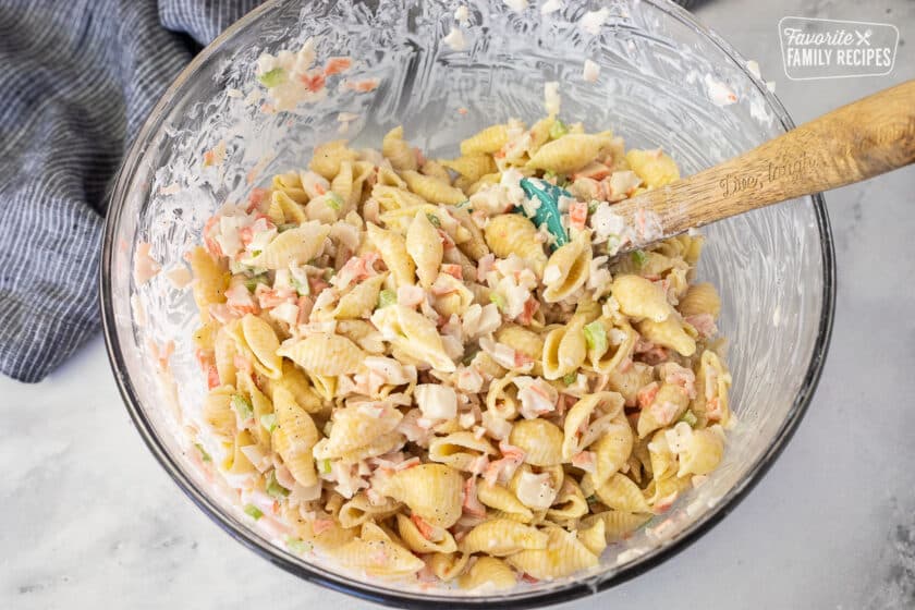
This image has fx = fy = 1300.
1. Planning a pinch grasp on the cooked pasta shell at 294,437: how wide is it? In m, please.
The span of the cooked pasta shell at 294,437 from edge to edge is 0.015 m.
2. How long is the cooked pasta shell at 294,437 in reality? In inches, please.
Judging from the image, the cooked pasta shell at 294,437 is about 1.3 in long.
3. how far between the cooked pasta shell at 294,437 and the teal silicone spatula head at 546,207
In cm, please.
Straight-line distance, the cooked pasta shell at 294,437 to the teal silicone spatula head at 546,207: 12.1 cm.
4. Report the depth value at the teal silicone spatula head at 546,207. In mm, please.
Along the camera's viewing axis, the teal silicone spatula head at 546,207 is 460 mm out.
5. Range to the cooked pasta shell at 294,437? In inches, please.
The cooked pasta shell at 294,437 lies at roughly 16.6 in from the camera.
